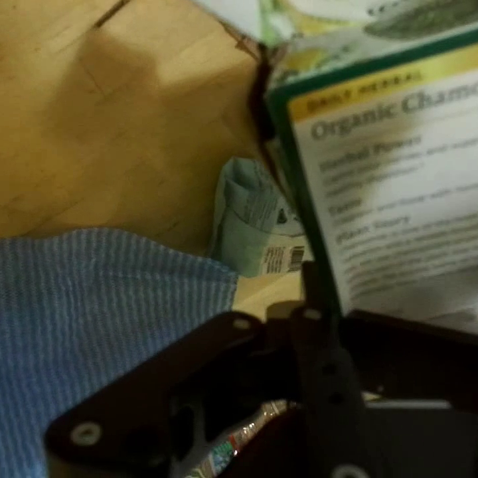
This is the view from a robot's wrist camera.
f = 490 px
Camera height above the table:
244 mm
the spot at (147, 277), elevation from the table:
17 mm
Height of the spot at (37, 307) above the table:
16 mm
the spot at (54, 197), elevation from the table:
0 mm
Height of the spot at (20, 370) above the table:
34 mm
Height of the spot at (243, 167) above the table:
18 mm
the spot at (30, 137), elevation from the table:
0 mm
